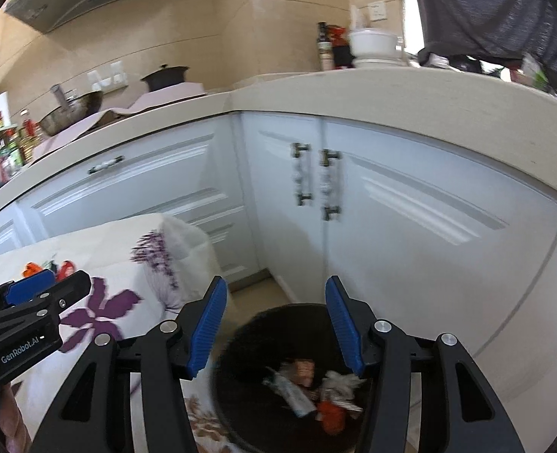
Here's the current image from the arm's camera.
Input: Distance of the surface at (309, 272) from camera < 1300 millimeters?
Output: yep
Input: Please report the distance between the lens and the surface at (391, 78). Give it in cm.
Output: 16.5 centimeters, roughly.
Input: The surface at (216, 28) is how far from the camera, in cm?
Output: About 84.9 centimeters from the camera.
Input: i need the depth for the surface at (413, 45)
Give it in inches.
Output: Close to 21.2 inches.
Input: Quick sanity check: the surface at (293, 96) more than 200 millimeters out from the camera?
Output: yep
